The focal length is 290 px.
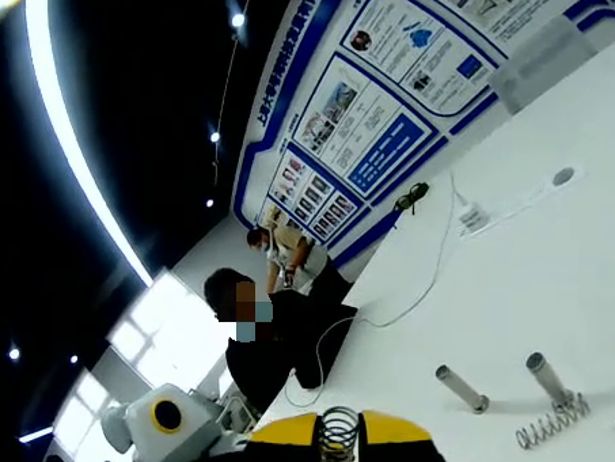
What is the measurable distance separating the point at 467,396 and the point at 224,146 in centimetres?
414.4

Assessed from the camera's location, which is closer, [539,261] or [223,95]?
[539,261]

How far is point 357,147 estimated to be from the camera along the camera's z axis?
2640 mm

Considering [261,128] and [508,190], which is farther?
[261,128]

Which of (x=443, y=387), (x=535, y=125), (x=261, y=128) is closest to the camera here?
(x=443, y=387)

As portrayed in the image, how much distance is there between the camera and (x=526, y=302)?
20.6cm

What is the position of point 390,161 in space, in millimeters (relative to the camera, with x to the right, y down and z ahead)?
(744, -667, 2521)

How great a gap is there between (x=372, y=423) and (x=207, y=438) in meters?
0.162

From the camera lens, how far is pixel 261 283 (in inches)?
190.92

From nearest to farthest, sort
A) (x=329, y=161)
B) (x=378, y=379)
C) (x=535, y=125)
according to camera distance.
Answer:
(x=378, y=379)
(x=535, y=125)
(x=329, y=161)

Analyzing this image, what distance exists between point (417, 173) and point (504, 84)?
1746 millimetres

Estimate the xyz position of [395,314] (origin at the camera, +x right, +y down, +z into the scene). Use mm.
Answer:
(149, 140, 453)

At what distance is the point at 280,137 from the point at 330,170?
27.67 inches

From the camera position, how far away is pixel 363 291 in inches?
28.91

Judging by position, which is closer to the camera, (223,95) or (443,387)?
(443,387)

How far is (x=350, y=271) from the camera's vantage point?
4213mm

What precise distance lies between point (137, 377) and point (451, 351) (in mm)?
4770

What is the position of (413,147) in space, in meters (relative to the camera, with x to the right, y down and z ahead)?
(0.882, -0.748, 2.277)

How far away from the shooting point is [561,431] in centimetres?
8.6

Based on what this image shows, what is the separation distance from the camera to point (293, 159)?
3275 mm

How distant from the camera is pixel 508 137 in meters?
0.601

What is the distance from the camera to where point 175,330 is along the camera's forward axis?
406.4 centimetres

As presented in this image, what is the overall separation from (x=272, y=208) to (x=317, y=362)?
12.517 feet
